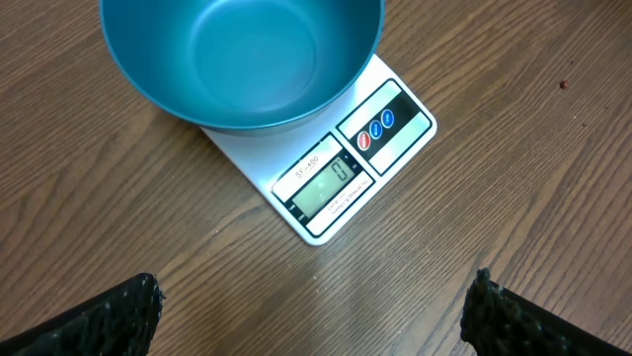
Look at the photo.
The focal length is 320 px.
* **lateral correction for the white scale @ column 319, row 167:** Right 0.2 centimeters
* **distance from fingertips to the blue bowl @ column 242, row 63:** 20.8 centimeters
* **fingertip plane to the white scale:** 16.4 centimeters
